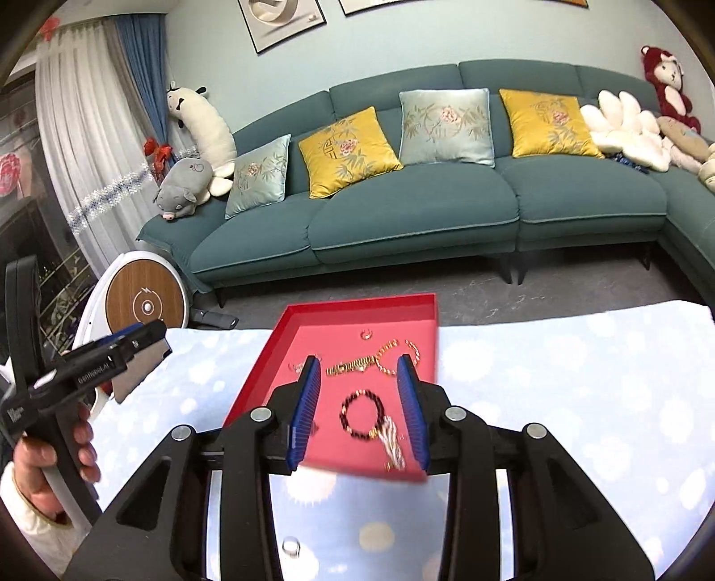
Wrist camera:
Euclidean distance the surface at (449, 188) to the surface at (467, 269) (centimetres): 38.3
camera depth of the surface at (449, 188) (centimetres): 81.7
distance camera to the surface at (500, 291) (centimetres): 91.2
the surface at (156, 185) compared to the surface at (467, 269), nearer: surface at (467, 269)
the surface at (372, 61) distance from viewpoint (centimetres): 110.4
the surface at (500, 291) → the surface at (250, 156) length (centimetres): 139.6
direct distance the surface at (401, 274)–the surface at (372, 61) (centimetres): 117.4
